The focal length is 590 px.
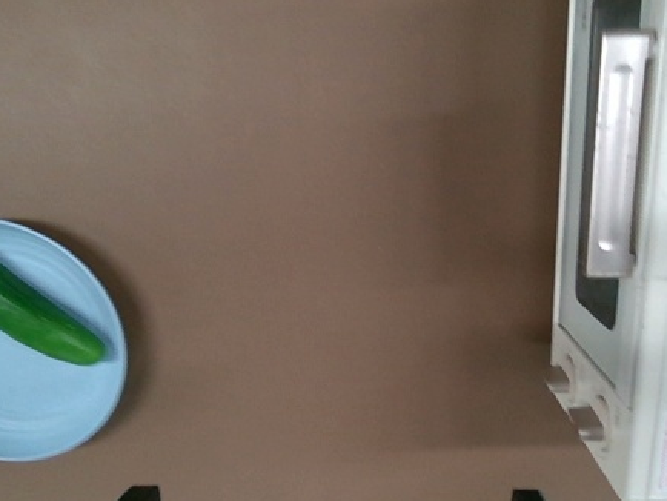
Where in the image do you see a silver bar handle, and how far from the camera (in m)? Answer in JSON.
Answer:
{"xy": [620, 154], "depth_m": 0.313}

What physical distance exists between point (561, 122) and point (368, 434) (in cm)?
33.9

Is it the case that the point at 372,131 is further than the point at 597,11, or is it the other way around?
the point at 372,131

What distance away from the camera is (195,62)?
0.510 meters

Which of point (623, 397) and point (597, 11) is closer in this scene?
point (623, 397)

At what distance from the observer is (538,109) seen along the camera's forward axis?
49.9 centimetres

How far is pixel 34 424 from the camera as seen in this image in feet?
1.890

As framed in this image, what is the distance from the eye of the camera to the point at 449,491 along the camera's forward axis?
574mm

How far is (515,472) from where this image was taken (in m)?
0.566

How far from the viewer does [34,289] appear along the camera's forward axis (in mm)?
546

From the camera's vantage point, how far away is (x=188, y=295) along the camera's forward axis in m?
0.550

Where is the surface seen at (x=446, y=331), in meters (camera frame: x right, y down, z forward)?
(0.105, 0.075, 0.542)

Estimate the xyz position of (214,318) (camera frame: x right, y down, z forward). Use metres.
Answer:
(-0.108, 0.064, 0.553)

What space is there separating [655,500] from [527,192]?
0.888 ft

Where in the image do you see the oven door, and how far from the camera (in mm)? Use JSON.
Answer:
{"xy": [610, 209], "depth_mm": 320}

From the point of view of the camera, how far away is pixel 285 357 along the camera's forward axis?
55.6cm

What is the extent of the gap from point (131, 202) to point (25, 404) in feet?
0.736

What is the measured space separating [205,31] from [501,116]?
256mm

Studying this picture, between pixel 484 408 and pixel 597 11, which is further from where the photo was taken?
pixel 484 408
